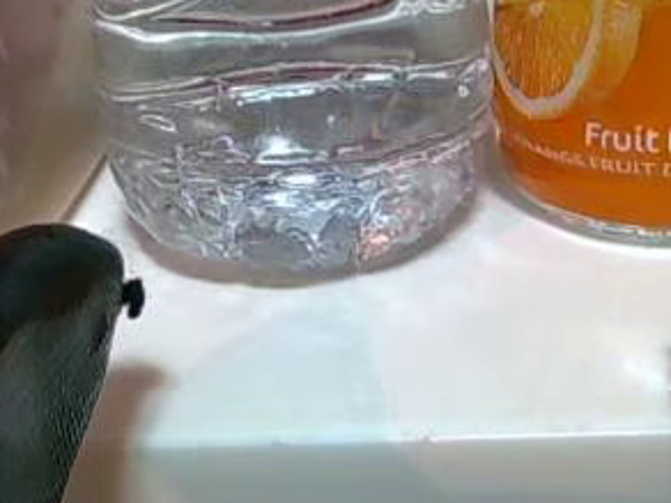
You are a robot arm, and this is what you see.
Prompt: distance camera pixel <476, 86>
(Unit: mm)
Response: 147

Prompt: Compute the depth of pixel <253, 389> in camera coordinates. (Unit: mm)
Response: 124

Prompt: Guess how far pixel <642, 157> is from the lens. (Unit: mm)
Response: 140

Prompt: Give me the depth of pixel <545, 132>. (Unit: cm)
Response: 15

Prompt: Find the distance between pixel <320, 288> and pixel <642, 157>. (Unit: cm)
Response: 5

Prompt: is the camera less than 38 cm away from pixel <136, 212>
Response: yes

